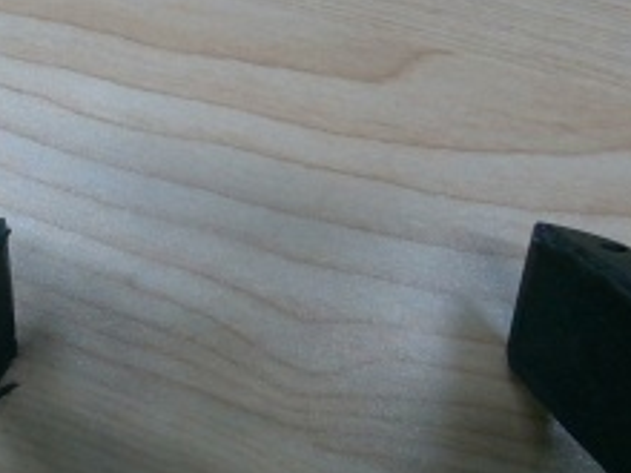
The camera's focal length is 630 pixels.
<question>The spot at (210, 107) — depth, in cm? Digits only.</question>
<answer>12.5</answer>
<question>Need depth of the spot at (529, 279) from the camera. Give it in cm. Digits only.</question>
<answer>9.4</answer>
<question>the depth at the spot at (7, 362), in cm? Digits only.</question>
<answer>9.3</answer>
